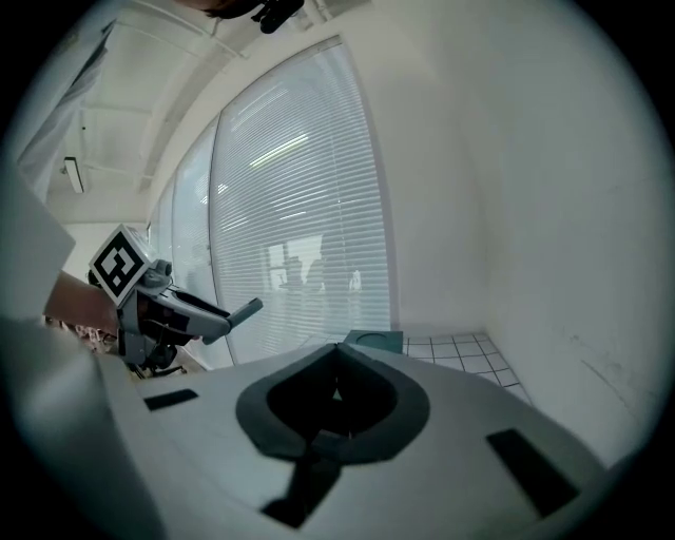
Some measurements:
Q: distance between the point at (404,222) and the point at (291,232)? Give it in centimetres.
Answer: 41.1 centimeters
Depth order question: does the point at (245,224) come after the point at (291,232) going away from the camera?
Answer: yes
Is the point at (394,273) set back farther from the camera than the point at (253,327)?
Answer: no
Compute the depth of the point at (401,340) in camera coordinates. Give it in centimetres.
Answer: 34.1 centimeters
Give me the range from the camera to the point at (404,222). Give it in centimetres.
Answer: 43.0 centimeters
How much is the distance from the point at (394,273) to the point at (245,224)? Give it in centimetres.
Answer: 71.0 centimeters
